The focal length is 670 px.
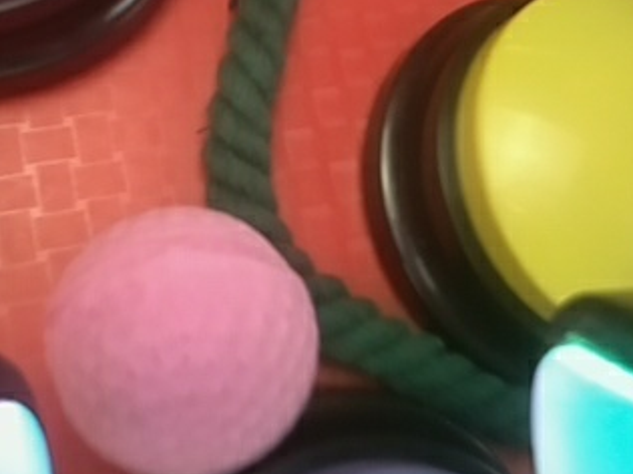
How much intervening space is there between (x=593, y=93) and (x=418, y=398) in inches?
2.52

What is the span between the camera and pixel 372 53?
0.482 ft

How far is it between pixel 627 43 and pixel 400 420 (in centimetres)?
8.0

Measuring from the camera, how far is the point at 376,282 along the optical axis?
0.14 m

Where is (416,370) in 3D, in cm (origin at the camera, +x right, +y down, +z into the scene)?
(1.9, 2.5, 12.8)

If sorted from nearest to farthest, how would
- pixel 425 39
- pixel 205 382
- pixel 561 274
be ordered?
pixel 205 382 → pixel 561 274 → pixel 425 39

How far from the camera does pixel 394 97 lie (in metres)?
0.14

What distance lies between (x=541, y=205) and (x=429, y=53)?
0.136 ft

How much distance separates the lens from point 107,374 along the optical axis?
3.61 inches

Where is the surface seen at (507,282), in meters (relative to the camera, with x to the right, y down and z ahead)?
(0.034, 0.008, 0.118)

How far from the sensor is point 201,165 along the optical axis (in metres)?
0.13

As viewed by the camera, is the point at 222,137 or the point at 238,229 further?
the point at 222,137

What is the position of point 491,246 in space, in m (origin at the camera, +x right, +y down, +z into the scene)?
(0.030, 0.002, 0.117)

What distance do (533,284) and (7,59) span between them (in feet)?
0.33

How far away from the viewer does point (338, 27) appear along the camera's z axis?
14.6 centimetres

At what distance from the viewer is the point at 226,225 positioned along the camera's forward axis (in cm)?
10.3

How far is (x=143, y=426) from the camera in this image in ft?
0.30

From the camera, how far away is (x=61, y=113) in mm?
126

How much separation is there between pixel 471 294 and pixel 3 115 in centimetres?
9.5

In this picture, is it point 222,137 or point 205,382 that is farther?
point 222,137

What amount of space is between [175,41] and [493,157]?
69 millimetres

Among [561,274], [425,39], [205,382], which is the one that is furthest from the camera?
[425,39]
